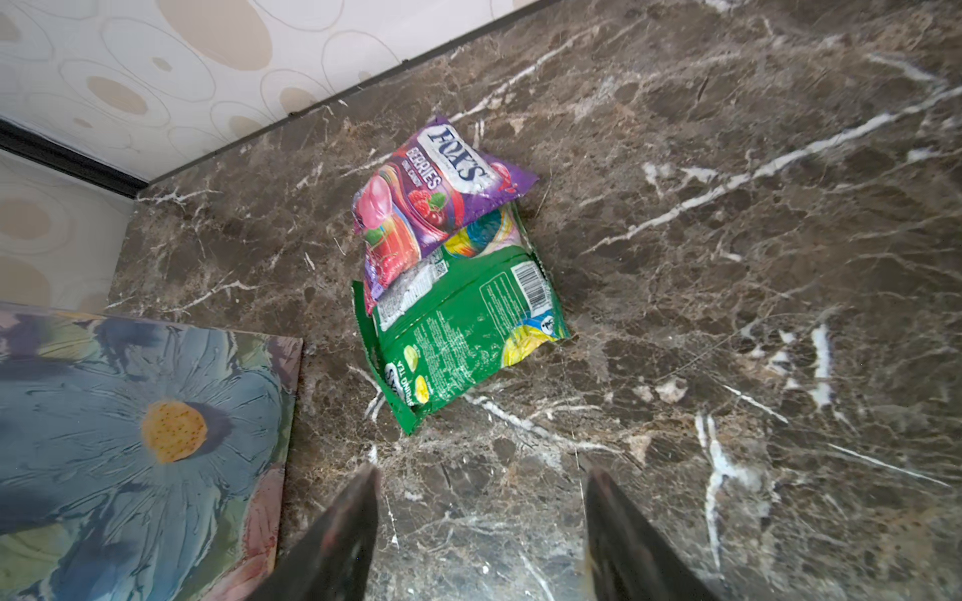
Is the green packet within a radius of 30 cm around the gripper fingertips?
yes
